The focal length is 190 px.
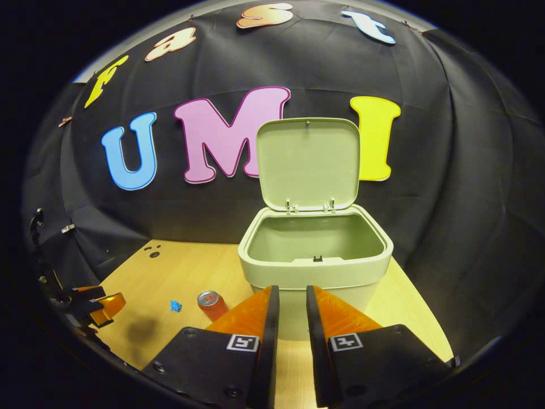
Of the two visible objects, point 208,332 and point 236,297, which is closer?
point 208,332

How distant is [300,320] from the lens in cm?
24.3

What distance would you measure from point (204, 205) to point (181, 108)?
39.7 cm

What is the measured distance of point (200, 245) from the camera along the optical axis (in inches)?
31.27

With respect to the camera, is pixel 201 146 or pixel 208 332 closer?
pixel 208 332

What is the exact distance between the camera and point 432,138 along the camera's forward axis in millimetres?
401

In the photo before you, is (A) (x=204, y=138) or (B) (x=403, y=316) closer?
(B) (x=403, y=316)

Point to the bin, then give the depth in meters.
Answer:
(318, 272), 0.191 meters

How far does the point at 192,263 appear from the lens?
0.652 metres

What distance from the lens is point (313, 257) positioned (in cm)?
44.0

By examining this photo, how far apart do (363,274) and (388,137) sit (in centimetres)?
48.1

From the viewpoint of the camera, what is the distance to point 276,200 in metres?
0.377

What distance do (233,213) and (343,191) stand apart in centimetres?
42.3

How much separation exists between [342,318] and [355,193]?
308 millimetres

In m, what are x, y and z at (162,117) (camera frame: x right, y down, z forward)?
(-0.377, -0.328, 0.458)

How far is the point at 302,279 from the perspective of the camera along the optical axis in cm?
19.7

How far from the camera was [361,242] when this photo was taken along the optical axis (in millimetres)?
314

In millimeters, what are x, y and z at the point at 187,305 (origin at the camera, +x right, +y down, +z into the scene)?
(-270, 342, 431)
